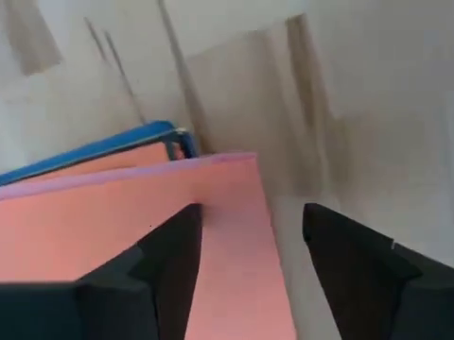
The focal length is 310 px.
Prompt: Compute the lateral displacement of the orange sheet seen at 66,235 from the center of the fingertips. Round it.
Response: Left by 0.08m.

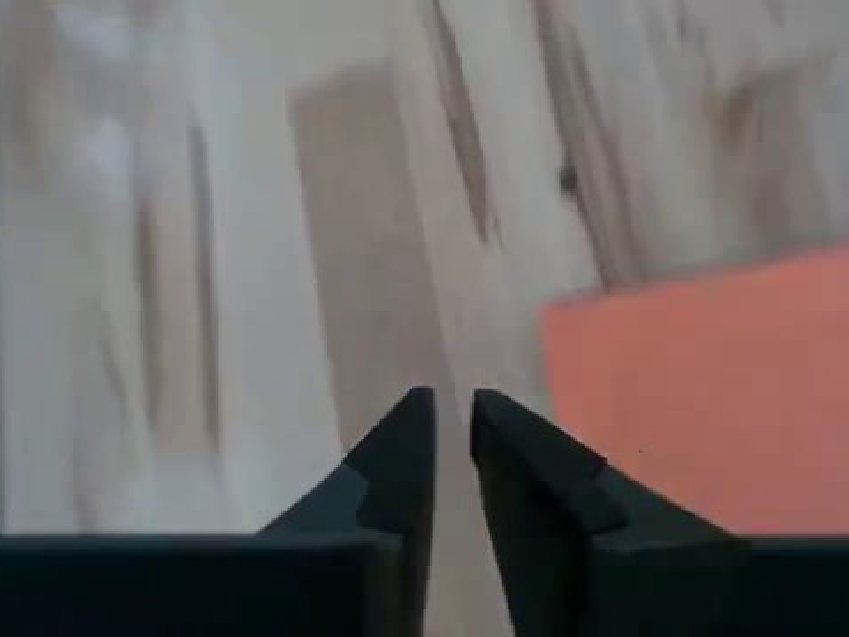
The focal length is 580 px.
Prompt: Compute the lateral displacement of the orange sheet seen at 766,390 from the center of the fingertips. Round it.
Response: Right by 0.08m.

